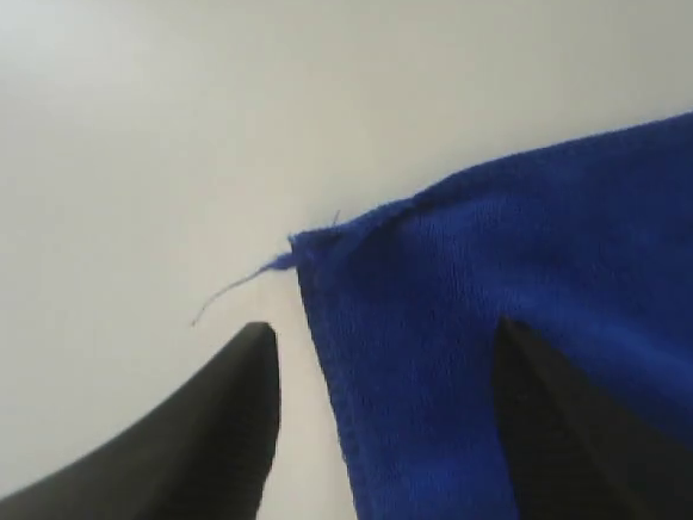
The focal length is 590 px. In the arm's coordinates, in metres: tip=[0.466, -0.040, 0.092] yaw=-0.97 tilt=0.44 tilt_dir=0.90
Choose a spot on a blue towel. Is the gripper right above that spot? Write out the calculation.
Blue towel: at (616, 240)
Where the gripper would land: (413, 318)
Offset right in the picture ≈ 0.064 m
Offset up in the picture ≈ 0.026 m
Picture right, in the arm's axes = (cos(yaw), sin(yaw)) = (cos(-0.97), sin(-0.97)) = (0.565, -0.825)
Picture up, in the arm's axes = (-sin(yaw), cos(yaw)) = (0.825, 0.565)
Move = offset right × picture right + offset up × picture up = 0.064 × (0.565, -0.825) + 0.026 × (0.825, 0.565) = (0.058, -0.038) m
New position = tip + move = (0.466, -0.040) + (0.058, -0.038) = (0.524, -0.078) m
Length of the move = √(0.058² + (-0.038)²) = 0.069 m
Lined up (within 0.02 m)? 0.069 ≥ 0.02, so no
